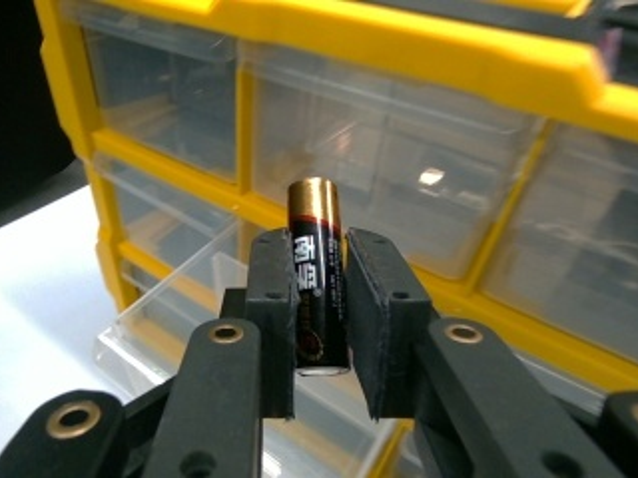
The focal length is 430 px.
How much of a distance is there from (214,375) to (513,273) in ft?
0.492

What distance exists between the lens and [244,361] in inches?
2.46

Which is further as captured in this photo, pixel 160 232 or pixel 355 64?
pixel 160 232

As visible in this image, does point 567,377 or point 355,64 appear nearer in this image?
point 355,64

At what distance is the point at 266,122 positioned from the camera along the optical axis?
0.661ft

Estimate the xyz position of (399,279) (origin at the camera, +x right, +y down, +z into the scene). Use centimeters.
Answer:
(1.5, 0.8, 8.4)

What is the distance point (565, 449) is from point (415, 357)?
0.028m

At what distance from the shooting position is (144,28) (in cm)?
19.3

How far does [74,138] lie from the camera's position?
270mm

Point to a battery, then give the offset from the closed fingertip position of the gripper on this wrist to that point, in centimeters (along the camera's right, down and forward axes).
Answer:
(318, 273), offset (0.1, 0.2, -0.7)

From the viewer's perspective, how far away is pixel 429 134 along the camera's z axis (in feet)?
0.545

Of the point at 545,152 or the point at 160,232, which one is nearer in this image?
the point at 545,152

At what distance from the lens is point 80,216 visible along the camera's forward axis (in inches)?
20.82

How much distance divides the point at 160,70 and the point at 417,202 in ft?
0.488

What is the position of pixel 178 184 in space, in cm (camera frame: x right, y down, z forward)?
(-8.3, -3.2, 24.8)

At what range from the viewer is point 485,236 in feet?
0.576

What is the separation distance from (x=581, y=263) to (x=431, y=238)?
5.4 centimetres

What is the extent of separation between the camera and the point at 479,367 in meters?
0.064
